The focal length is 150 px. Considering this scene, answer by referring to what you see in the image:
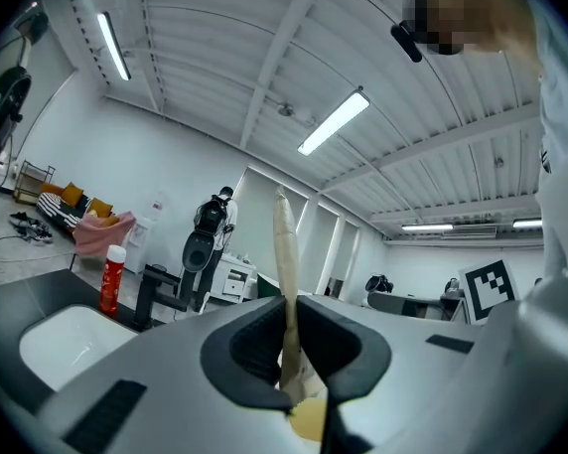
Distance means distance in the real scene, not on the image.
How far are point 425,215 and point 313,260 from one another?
8.936 ft

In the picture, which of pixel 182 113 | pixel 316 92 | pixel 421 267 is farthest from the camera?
pixel 421 267

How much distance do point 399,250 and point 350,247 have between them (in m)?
1.847

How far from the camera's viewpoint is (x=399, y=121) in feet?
4.071

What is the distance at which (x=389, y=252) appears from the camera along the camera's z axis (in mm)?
4325

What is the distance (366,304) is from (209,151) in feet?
13.761

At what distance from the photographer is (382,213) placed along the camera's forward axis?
3453 millimetres

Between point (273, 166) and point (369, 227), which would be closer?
point (273, 166)

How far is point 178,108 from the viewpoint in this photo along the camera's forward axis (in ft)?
6.953

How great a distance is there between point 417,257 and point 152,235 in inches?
248.89

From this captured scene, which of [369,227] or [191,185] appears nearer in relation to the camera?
[191,185]

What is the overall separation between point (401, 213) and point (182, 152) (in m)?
4.853

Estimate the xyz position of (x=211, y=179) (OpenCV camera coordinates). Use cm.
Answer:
(-139.1, -90.0, 263.2)

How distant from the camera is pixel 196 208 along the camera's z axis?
250.8 cm

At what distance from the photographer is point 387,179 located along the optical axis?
2045 mm

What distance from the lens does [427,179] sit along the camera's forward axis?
70.43 inches

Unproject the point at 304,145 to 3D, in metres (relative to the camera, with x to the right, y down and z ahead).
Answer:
(0.271, -1.116, 1.883)

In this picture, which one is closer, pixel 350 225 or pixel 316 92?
pixel 316 92

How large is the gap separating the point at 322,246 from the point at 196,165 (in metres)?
3.301

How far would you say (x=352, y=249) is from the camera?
4.018m

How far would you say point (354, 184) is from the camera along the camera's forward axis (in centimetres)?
287.8

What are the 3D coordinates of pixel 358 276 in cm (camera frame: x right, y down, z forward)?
(211.3, 142.2, 386.2)

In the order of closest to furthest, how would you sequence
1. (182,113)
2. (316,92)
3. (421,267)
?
(316,92), (182,113), (421,267)
